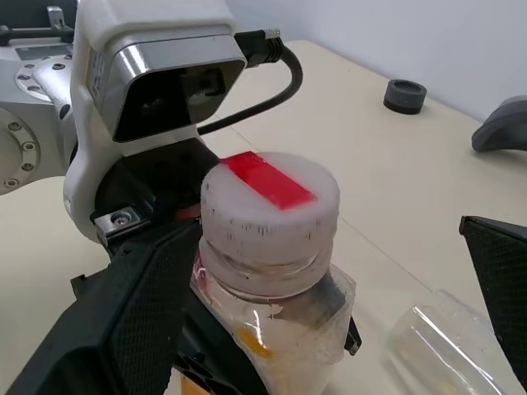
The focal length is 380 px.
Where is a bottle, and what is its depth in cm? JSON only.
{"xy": [264, 275], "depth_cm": 9.8}
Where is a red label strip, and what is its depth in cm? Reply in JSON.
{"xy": [282, 191], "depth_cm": 10.5}
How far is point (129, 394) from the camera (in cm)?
6.0
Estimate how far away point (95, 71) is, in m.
0.11
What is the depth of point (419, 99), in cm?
62.5
